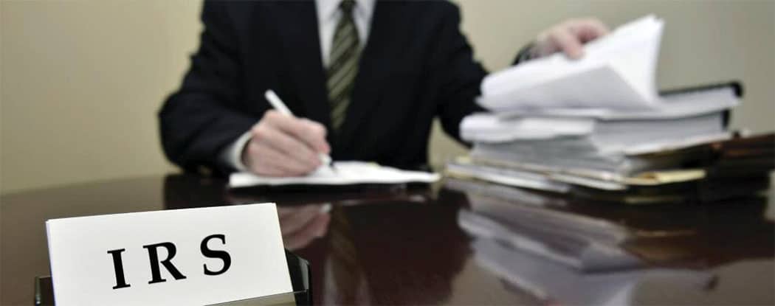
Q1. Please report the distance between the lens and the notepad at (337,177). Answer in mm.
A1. 745

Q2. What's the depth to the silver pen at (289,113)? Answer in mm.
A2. 751

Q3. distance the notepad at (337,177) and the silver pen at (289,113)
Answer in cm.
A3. 9.8

